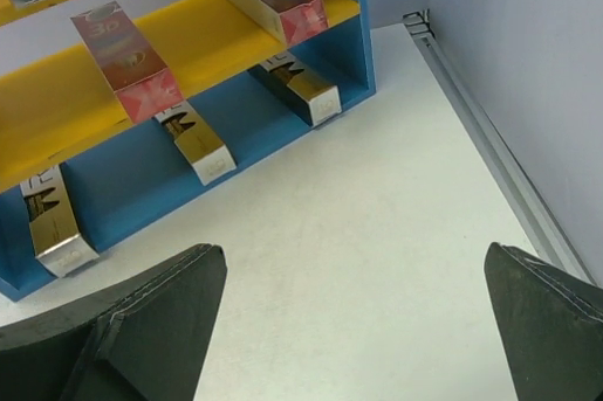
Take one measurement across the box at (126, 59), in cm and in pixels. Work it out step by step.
Real size ≈ 5.3 cm
Edges: (103, 73), (150, 46)
Apparent size = √((150 - 103)² + (73 - 46)²) = 54 px
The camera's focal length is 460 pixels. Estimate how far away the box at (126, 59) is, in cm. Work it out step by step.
Distance from the camera = focal length · real size / apparent size = 460 · 5.3 / 54 = 45.1 cm
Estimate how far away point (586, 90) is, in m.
0.410
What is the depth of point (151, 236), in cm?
53.6
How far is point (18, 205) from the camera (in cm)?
57.8
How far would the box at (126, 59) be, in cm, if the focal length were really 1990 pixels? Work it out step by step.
Distance from the camera = focal length · real size / apparent size = 1990 · 5.3 / 54 = 195.3 cm
